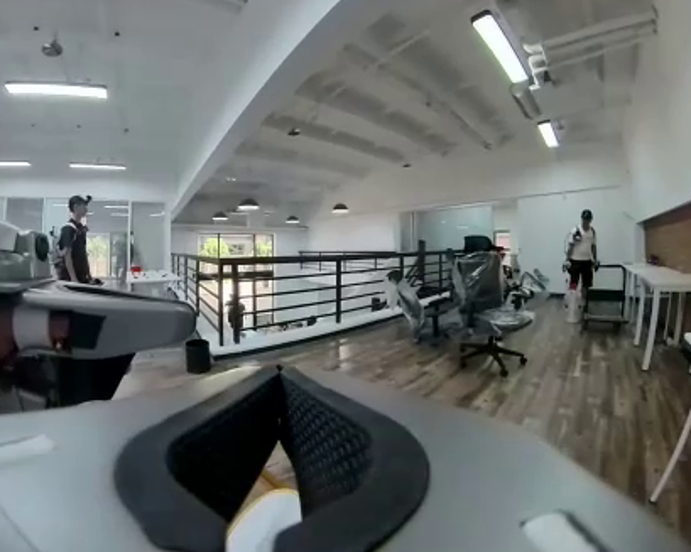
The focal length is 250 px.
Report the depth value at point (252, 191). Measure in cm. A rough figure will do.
517 cm
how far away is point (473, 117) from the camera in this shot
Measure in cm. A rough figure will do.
413 cm
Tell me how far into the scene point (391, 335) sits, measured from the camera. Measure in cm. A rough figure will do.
333 cm
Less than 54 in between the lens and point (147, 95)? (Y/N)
N
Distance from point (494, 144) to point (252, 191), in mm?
5529 mm
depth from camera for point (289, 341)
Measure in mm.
2810 mm
